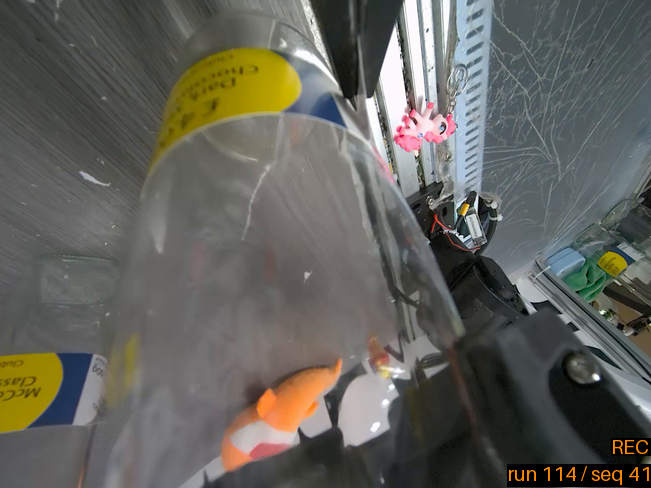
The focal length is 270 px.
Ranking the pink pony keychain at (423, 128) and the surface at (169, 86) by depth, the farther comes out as the pink pony keychain at (423, 128).
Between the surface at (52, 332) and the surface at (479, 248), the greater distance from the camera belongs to the surface at (479, 248).
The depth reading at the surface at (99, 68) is 7 in.
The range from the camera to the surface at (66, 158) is 8 in.
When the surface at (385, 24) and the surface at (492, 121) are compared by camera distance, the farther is the surface at (492, 121).
